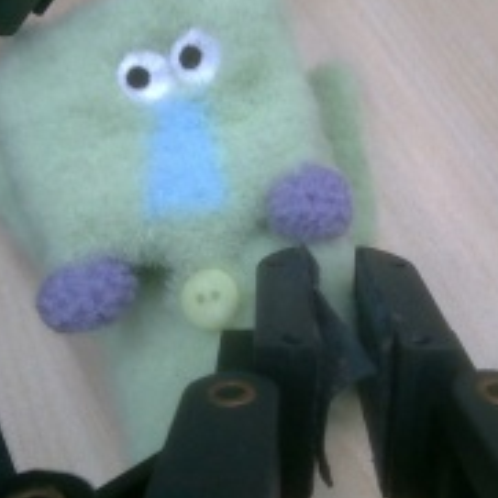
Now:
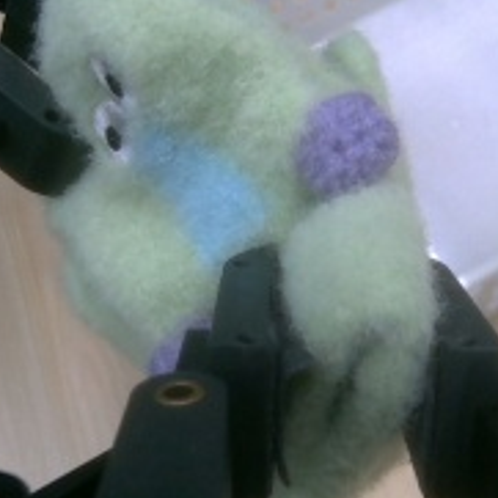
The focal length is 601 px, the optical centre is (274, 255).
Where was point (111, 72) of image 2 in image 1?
moved
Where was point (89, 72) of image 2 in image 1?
moved
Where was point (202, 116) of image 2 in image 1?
moved
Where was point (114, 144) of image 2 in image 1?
moved
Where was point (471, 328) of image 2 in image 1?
on the gripper
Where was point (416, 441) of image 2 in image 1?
on the gripper
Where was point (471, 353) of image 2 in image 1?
on the gripper
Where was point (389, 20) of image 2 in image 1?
out of view
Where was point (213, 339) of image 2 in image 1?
on the gripper
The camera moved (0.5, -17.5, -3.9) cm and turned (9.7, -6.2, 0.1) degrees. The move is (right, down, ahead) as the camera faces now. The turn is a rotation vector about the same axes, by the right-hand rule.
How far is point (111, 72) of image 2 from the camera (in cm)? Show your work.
Same point in image 1: it moved, so can't triangulate
Depth: about 10.4 cm
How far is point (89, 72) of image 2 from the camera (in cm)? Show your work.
Same point in image 1: it moved, so can't triangulate
Depth: about 11.0 cm
